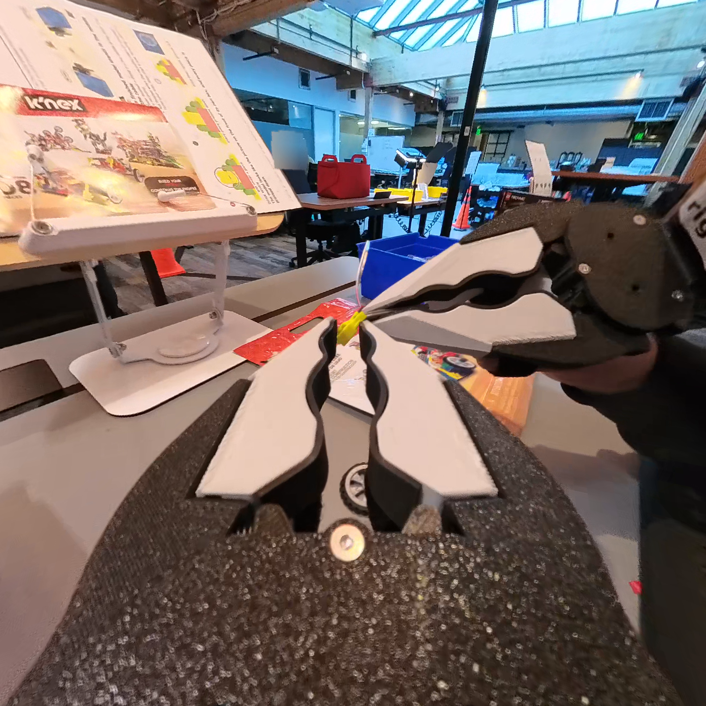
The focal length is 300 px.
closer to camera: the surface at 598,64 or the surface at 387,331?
The surface at 387,331.
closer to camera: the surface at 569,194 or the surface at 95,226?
The surface at 95,226.
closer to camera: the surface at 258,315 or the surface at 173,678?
The surface at 173,678.
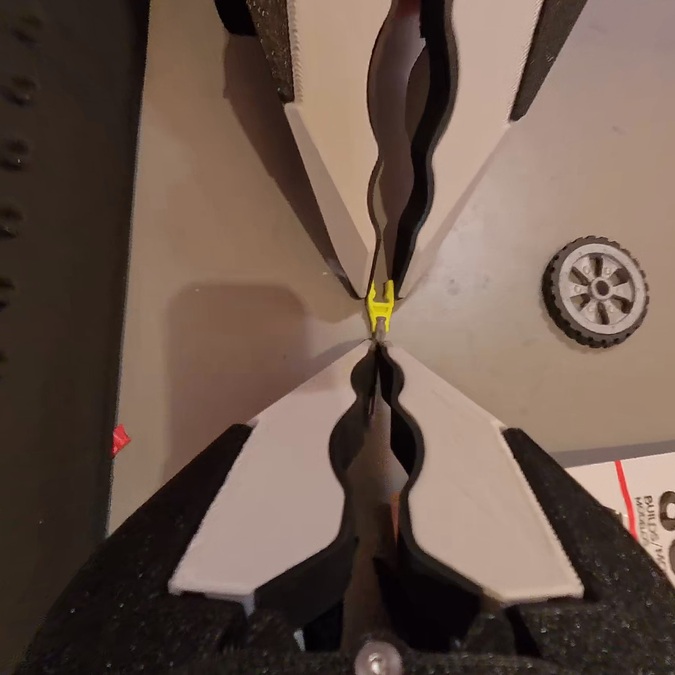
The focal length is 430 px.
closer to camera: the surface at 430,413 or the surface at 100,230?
The surface at 430,413.
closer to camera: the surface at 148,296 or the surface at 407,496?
The surface at 407,496.
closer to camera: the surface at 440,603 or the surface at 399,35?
The surface at 440,603.
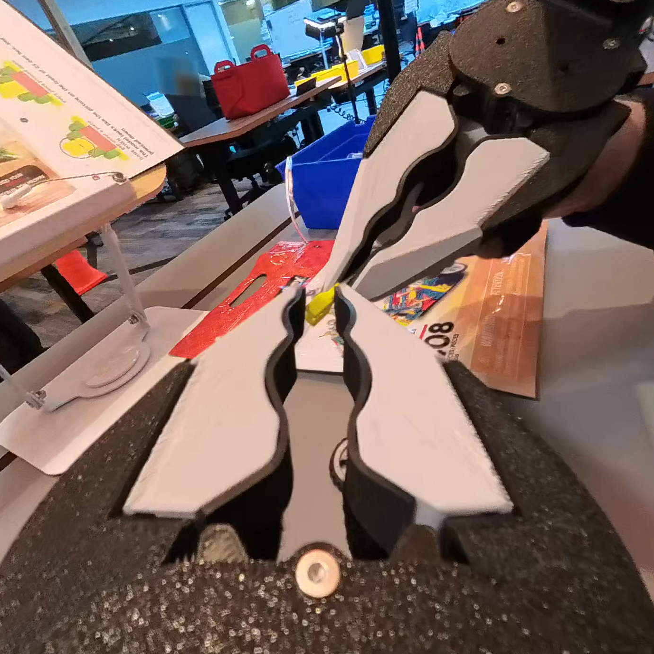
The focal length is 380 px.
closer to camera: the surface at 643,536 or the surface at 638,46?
The surface at 638,46.
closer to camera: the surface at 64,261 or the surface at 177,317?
The surface at 177,317.
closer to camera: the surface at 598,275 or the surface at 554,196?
The surface at 554,196.
